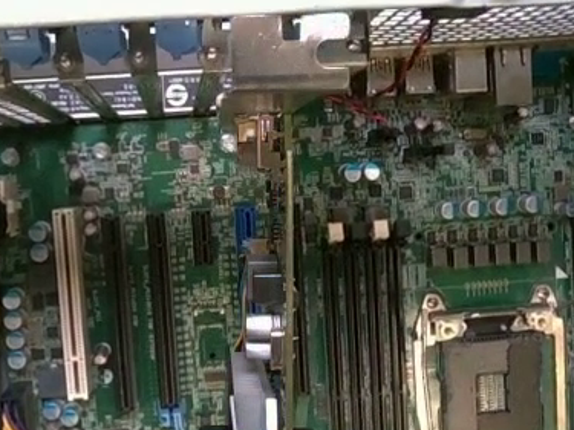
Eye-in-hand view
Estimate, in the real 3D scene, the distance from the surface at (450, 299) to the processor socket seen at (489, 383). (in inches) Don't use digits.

Two inches

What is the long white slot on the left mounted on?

A green circuit board

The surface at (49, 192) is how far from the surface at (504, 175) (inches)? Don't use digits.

Eight inches

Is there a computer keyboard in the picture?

No, there is no keyboard in the picture.

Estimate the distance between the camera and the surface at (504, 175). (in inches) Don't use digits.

Twelve inches

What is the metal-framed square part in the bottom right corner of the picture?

It is a processor socket.

